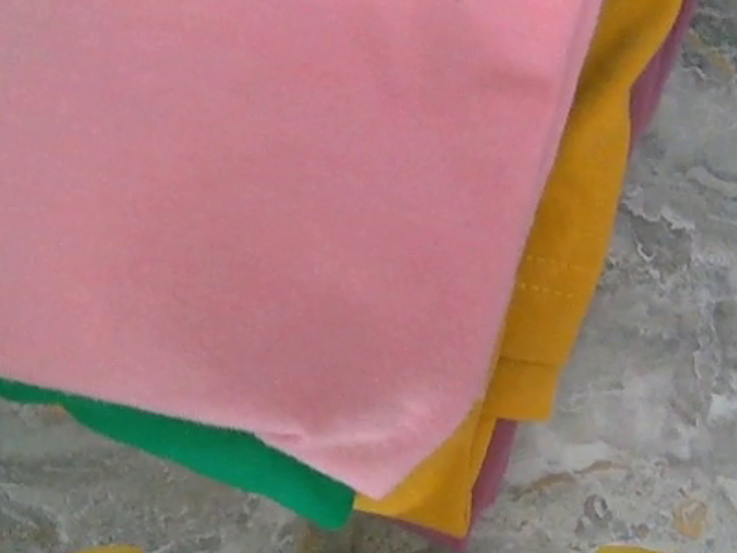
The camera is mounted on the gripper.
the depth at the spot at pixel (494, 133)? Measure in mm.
130

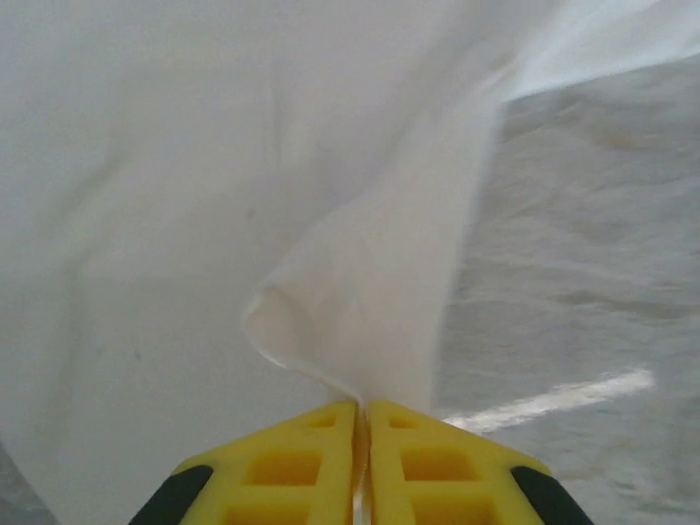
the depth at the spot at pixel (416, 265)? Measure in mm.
145

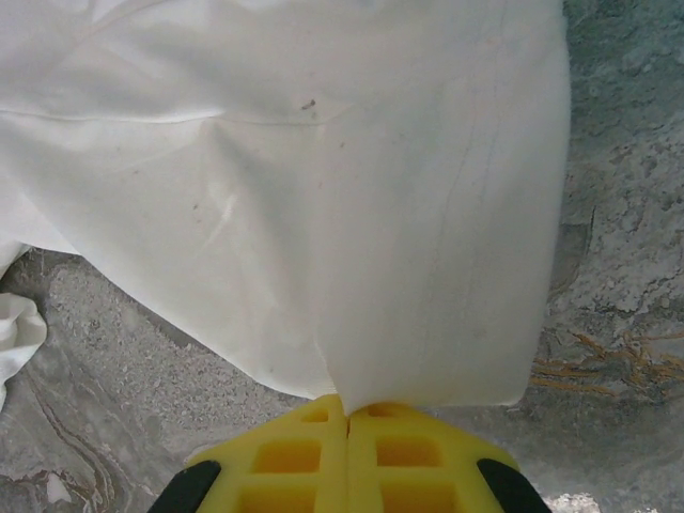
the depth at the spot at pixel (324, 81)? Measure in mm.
146

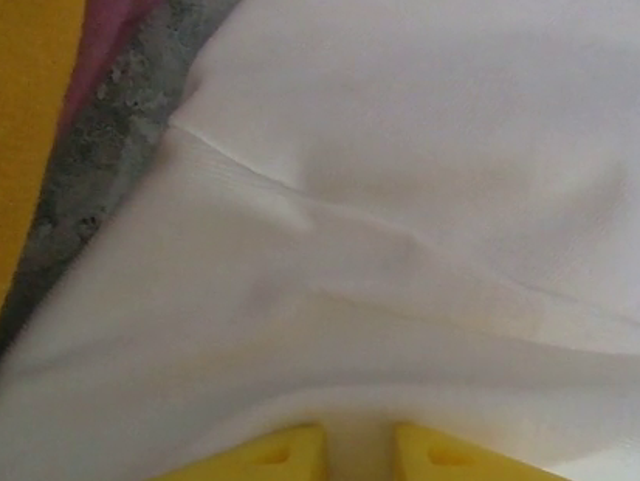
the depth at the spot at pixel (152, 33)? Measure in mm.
91

